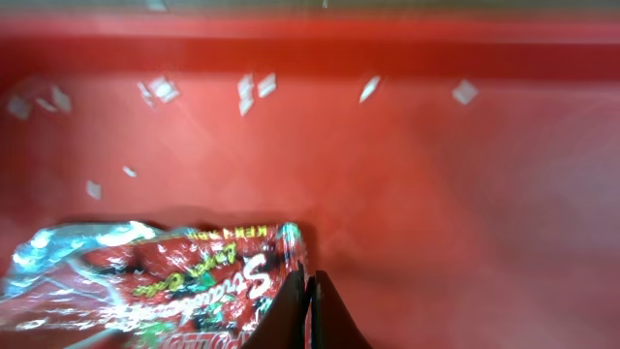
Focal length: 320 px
### Robot, how far up or down in your own frame do you need to shift to line up with the red snack wrapper?
Down 8 mm

### Horizontal alignment with the red snack wrapper requires moving which way, left or right?
A: left
B: right
A

### What forward distance along the tool axis separates the fingertips from the red snack wrapper?
8 mm

